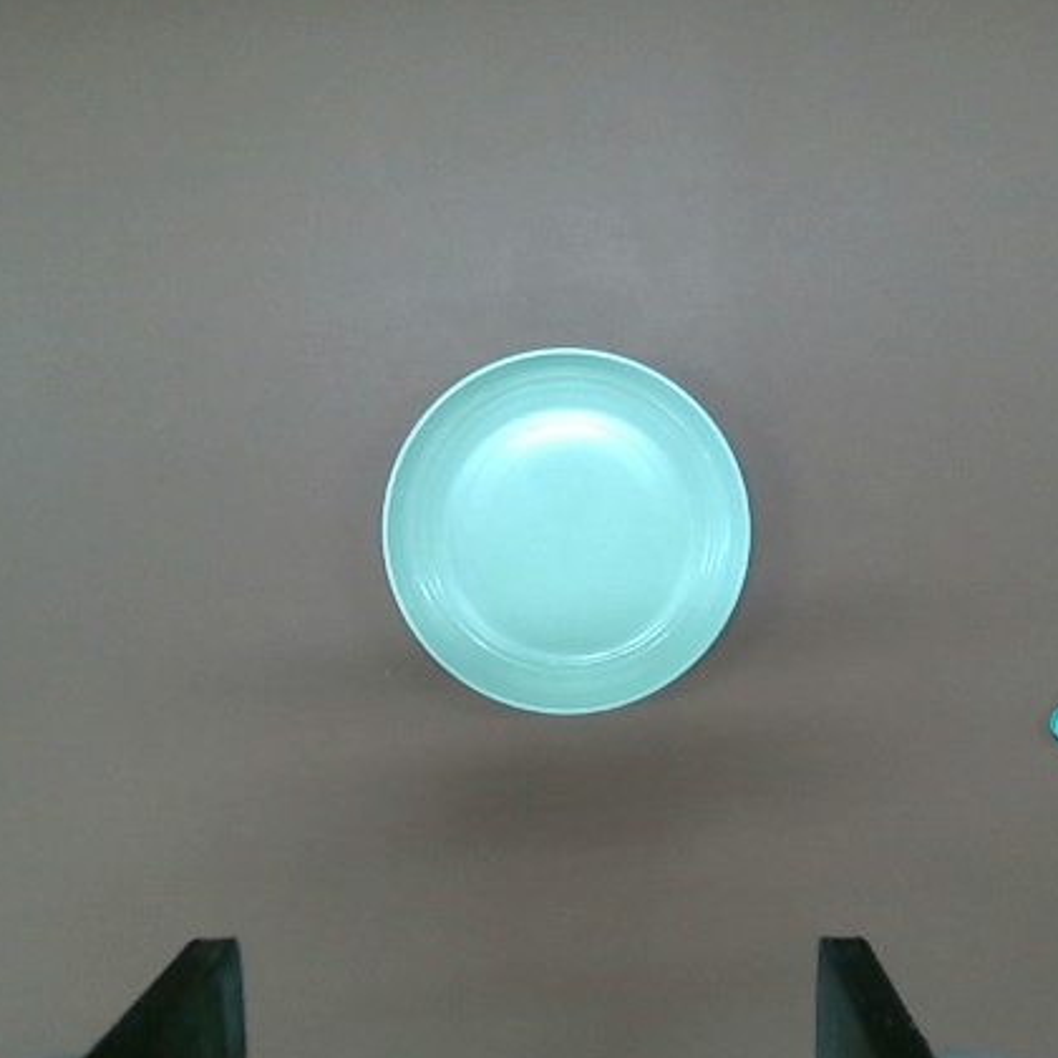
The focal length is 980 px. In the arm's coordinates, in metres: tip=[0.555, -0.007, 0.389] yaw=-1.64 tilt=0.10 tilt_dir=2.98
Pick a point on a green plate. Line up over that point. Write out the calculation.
Green plate: pixel (568, 532)
Going straight down, the gripper lands at: (582, 570)
Error right in the image ≈ -0.008 m
Error up in the image ≈ 0.022 m
Image right, in the arm's axes = (cos(yaw), sin(yaw)) = (cos(-1.64), sin(-1.64)) = (-0.069, -0.998)
Image up, in the arm's axes = (-sin(yaw), cos(yaw)) = (0.998, -0.069)
Move = error right * image right + error up * image up = -0.008 * (-0.069, -0.998) + 0.022 * (0.998, -0.069) = (0.023, 0.006) m
New position = tip + move = (0.555, -0.007) + (0.023, 0.006) = (0.578, -0.001) m
Distance to move = sqrt(0.023^2 + 0.006^2) = 0.024 m
Lined up before moving (within 0.02 m)? 0.024 >= 0.02, so no
